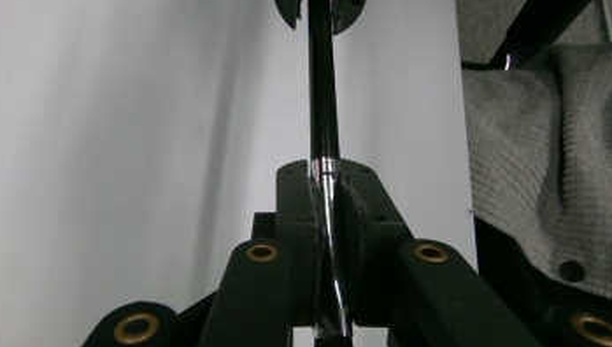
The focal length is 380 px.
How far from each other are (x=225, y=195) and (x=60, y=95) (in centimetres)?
10.8

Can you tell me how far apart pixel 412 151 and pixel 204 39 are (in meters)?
0.138

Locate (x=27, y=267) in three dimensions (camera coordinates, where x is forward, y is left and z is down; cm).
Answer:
(17.7, 13.5, 4.6)

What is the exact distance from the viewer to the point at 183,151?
0.662 ft

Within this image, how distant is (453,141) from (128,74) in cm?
19.0

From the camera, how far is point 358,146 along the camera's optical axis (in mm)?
216

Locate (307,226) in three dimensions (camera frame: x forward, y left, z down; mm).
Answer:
(77, 0, 11)

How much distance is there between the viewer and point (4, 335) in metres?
0.169

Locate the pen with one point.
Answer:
(321, 90)

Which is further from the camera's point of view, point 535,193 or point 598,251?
point 535,193

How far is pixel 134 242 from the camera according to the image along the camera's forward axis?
0.186 m

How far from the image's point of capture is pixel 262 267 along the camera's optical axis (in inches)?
2.63

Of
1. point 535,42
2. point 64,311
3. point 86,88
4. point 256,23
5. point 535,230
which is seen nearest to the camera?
point 64,311

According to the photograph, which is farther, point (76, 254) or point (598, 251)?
point (598, 251)

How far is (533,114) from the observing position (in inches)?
12.54

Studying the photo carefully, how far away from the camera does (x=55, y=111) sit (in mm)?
198

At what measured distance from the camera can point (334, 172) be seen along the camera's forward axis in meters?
0.095

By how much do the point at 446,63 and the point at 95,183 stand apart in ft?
0.702
